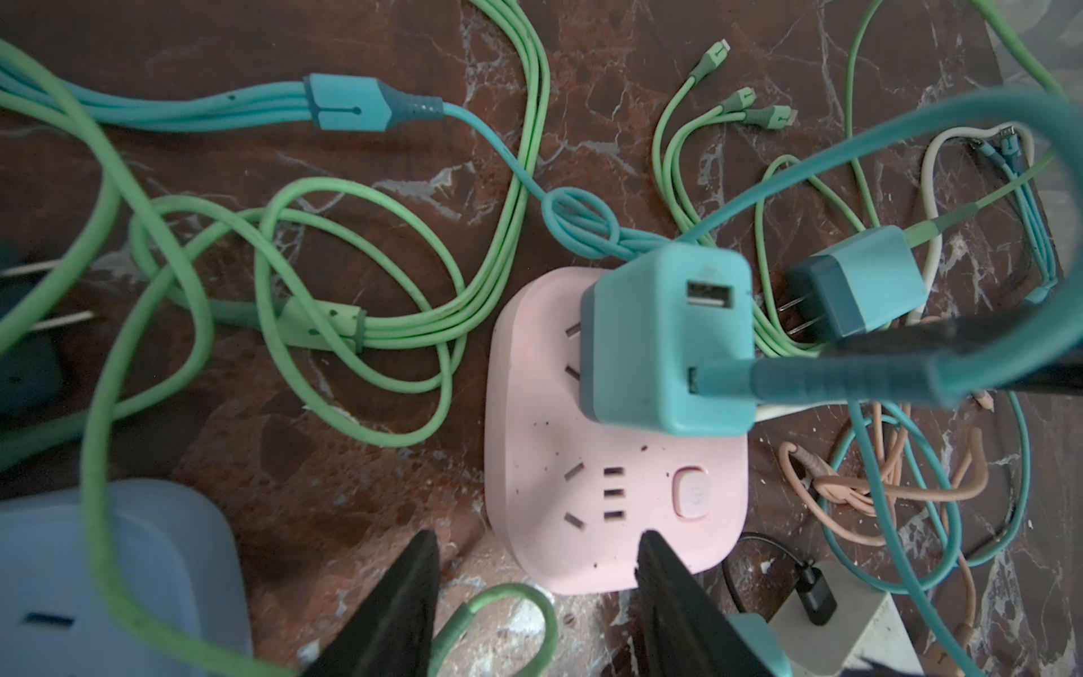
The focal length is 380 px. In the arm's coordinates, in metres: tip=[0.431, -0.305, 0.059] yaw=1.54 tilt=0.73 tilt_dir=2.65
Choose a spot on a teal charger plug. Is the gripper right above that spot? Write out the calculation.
Teal charger plug: pixel (656, 351)
Where the gripper would land: (513, 535)
Error right in the image: about 0.016 m
Error up in the image: about 0.045 m
Image right, in the arm's axes = (cos(yaw), sin(yaw)) = (cos(1.54), sin(1.54)) = (0.031, 1.000)
Image up, in the arm's axes = (-sin(yaw), cos(yaw)) = (-1.000, 0.031)
Move = error right * image right + error up * image up = 0.016 * (0.031, 1.000) + 0.045 * (-1.000, 0.031) = (-0.045, 0.017) m
Goal = tip + move = (0.431, -0.305) + (-0.045, 0.017) = (0.386, -0.288) m
Distance to move = sqrt((-0.045)^2 + 0.017^2) = 0.048 m
Lined up (within 0.02 m)? 0.048 >= 0.02, so no
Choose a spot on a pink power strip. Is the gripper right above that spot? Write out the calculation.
Pink power strip: pixel (585, 528)
Where the gripper would land: (513, 535)
Error right in the image: about 0.023 m
Error up in the image: about 0.000 m
Image right, in the arm's axes = (cos(yaw), sin(yaw)) = (cos(1.54), sin(1.54)) = (0.031, 1.000)
Image up, in the arm's axes = (-sin(yaw), cos(yaw)) = (-1.000, 0.031)
Move = error right * image right + error up * image up = 0.023 * (0.031, 1.000) + 0.000 * (-1.000, 0.031) = (0.001, 0.023) m
Goal = tip + move = (0.431, -0.305) + (0.001, 0.023) = (0.432, -0.282) m
Distance to move = sqrt(0.001^2 + 0.023^2) = 0.023 m
Lined up (within 0.02 m)? 0.023 >= 0.02, so no
